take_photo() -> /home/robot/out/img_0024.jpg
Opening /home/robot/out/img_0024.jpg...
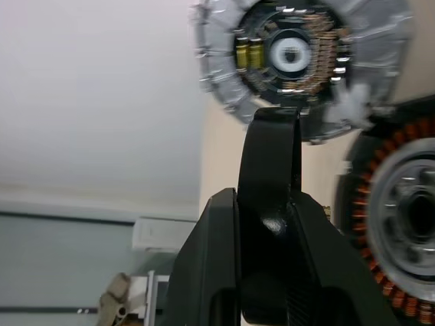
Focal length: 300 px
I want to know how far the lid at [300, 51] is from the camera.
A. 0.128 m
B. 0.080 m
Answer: A.
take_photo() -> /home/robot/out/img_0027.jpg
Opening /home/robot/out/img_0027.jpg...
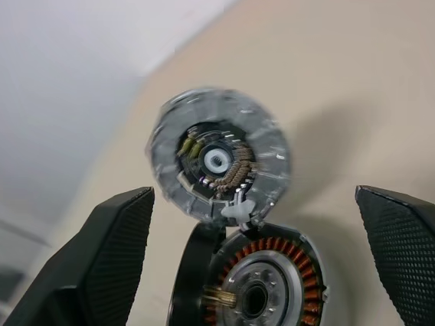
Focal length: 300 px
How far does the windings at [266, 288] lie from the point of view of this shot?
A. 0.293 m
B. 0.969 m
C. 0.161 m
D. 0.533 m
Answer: C.
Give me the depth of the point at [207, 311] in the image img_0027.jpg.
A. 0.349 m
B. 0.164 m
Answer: B.
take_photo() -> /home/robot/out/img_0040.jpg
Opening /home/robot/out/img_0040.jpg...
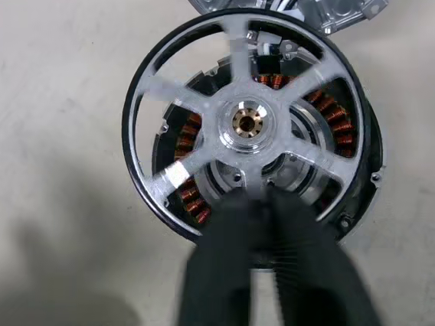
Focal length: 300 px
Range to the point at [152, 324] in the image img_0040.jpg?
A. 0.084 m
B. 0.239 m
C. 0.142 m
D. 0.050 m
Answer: C.
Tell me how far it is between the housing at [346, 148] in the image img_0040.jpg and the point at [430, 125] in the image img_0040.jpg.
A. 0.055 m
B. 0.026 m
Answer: A.
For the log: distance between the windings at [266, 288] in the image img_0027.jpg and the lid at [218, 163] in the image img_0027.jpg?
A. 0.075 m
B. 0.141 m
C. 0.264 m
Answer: A.
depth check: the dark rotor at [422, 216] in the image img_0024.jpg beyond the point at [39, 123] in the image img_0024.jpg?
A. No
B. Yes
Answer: A.
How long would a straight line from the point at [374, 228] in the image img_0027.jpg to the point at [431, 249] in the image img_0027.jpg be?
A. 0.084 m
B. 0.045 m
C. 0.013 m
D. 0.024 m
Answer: D.
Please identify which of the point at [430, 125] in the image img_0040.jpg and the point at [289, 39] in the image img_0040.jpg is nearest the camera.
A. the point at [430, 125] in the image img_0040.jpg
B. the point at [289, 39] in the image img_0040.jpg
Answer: B.
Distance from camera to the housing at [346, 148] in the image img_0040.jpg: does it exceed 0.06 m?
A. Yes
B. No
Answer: A.
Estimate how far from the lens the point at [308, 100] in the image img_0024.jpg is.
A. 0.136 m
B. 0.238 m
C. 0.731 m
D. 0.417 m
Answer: A.
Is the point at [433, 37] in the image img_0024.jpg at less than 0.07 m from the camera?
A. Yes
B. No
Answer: B.
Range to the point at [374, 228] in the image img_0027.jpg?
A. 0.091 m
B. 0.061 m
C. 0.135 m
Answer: A.
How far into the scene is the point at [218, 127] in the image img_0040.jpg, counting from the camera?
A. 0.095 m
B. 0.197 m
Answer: A.
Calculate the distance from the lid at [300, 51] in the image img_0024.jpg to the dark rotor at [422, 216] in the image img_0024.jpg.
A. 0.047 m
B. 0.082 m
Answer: B.
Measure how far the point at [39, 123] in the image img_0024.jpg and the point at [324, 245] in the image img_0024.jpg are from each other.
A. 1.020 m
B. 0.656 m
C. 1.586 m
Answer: A.
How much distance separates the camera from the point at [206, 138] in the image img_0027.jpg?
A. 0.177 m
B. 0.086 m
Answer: A.
